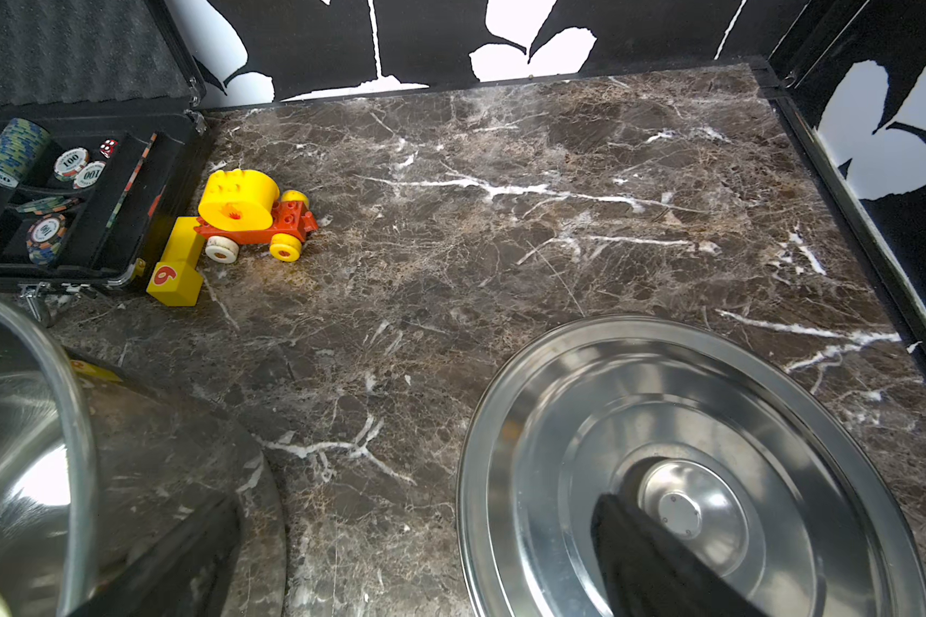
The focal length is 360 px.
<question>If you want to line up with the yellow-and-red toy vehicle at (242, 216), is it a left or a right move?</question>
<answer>Easy: left.</answer>
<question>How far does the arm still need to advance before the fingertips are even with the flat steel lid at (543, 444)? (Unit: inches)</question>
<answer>Roughly 4.8 inches ahead of the tips.</answer>
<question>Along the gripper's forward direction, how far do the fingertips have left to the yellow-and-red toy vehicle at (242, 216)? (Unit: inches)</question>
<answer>Estimated 9.9 inches.</answer>
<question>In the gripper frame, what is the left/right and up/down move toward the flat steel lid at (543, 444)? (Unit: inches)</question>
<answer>The gripper should go 3.5 inches to the right and 4.2 inches down.</answer>
